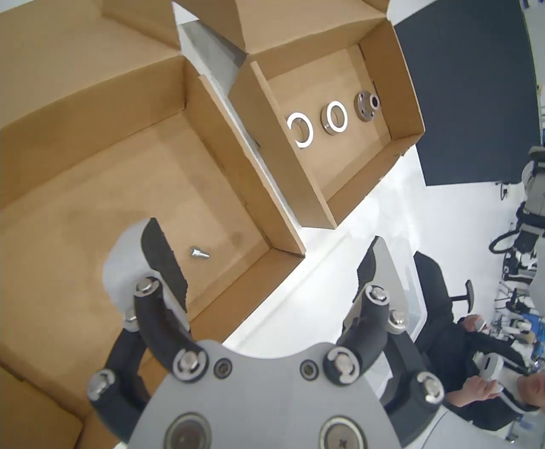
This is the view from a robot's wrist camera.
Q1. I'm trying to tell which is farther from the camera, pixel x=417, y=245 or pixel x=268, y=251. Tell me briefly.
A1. It would be pixel x=417, y=245.

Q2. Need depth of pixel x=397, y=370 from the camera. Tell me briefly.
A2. That's 69 mm.

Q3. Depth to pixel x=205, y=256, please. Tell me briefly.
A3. About 239 mm from the camera.

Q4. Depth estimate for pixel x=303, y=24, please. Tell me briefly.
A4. 229 mm.

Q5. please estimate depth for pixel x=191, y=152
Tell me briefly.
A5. Somewhere near 232 mm.

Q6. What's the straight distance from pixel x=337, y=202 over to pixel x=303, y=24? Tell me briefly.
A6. It's about 234 mm.

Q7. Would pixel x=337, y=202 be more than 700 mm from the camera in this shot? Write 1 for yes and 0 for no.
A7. 0

